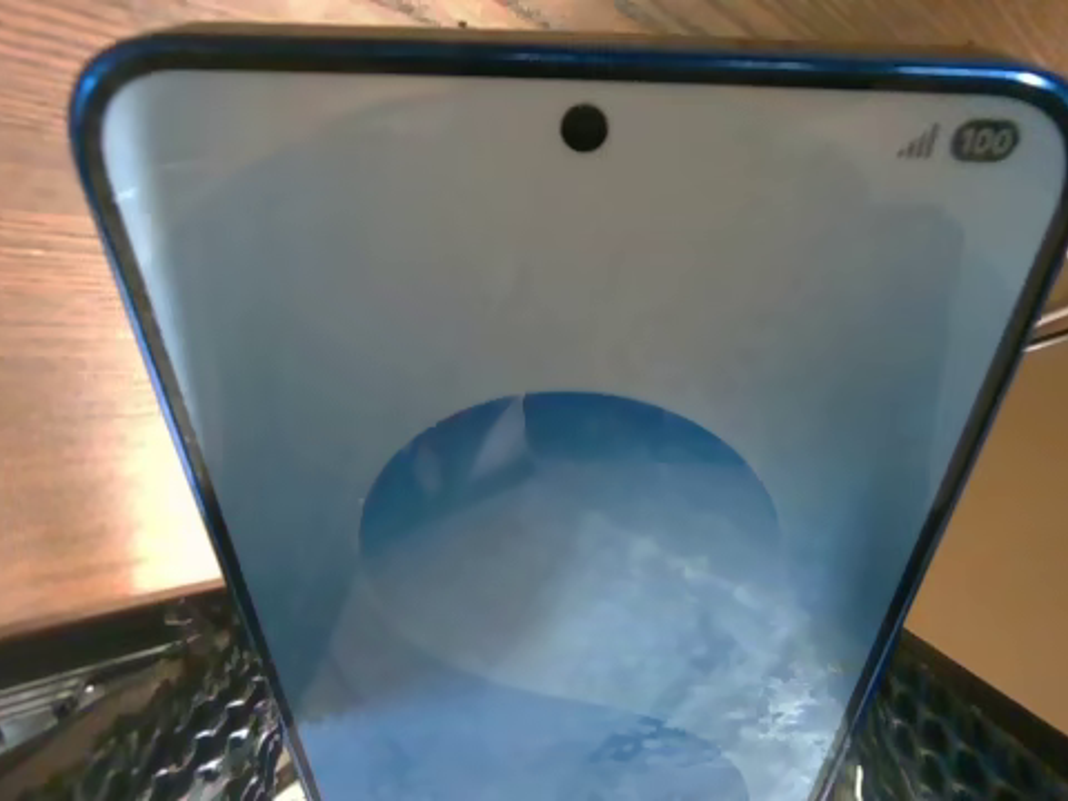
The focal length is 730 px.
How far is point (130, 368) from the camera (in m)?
0.18
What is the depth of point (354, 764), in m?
0.09
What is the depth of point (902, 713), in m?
0.09
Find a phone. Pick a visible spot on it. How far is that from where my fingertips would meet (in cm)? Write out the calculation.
Where the fingertips would meet: at (573, 657), depth ≈ 9.5 cm
Phone: at (581, 299), depth ≈ 5.9 cm
Ahead = object depth - fingertip depth = 5.9 - 9.5 = -3.6 cm
Right of the fingertips ≈ 0.1 cm
Down from the fingertips ≈ -4.2 cm
Distance = sqrt(ahead^2 + right^2 + down^2) = sqrt((-3.6)^2 + 0.1^2 + (-4.2)^2) = 5.5 cm
